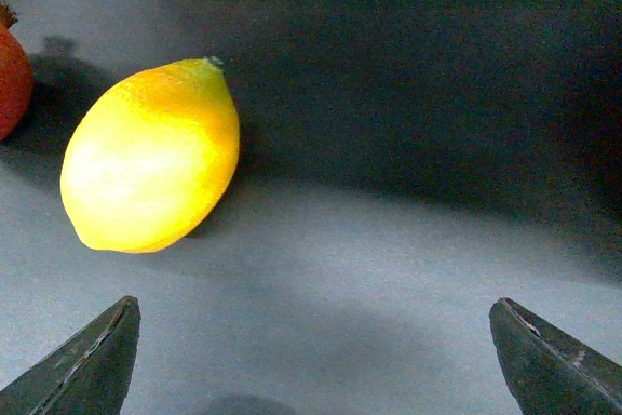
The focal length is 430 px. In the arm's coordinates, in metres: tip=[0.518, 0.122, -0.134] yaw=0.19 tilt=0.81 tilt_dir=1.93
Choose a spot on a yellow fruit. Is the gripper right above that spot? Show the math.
Yellow fruit: pixel (150, 162)
Going straight down, the gripper lands at: (329, 323)
Gap right in the image ≈ -0.057 m
Gap up in the image ≈ 0.052 m
Image right, in the arm's axes = (cos(yaw), sin(yaw)) = (cos(0.19), sin(0.19)) = (0.982, 0.189)
Image up, in the arm's axes = (-sin(yaw), cos(yaw)) = (-0.189, 0.982)
Move = gap right × image right + gap up × image up = -0.057 × (0.982, 0.189) + 0.052 × (-0.189, 0.982) = (-0.066, 0.040) m
Target = tip + move = (0.518, 0.122) + (-0.066, 0.040) = (0.452, 0.162) m
Distance to move = √((-0.066)² + 0.040²) = 0.077 m
Lined up (within 0.02 m)? 0.077 ≥ 0.02, so no
